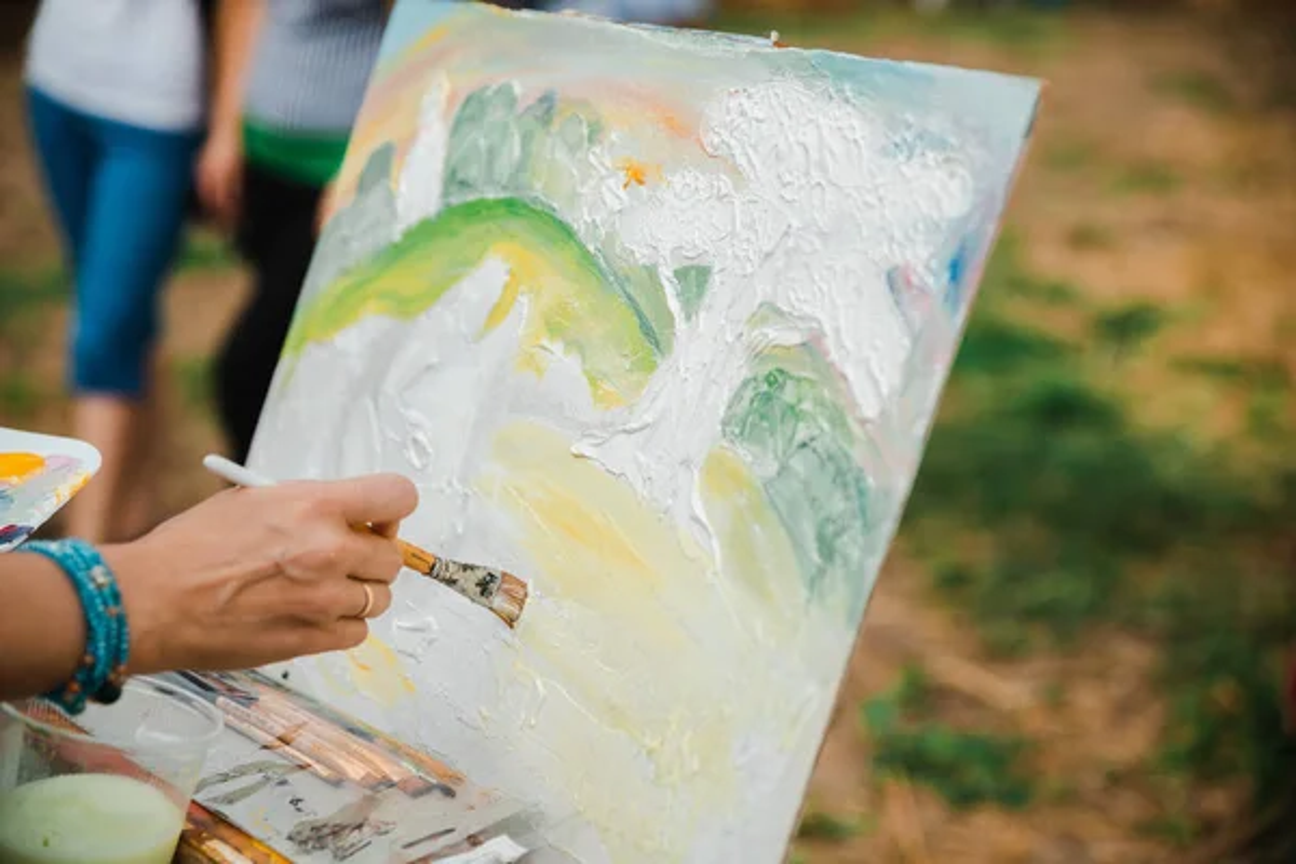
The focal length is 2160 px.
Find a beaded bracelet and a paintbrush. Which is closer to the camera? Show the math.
Beaded bracelet: pixel (98, 625), depth: about 95.0 cm
Paintbrush: pixel (420, 560), depth: about 105.9 cm
Comparison: 95.0 < 105.9
Answer: beaded bracelet
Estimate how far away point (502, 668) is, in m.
1.119
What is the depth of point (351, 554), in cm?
100.0
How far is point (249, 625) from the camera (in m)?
0.991
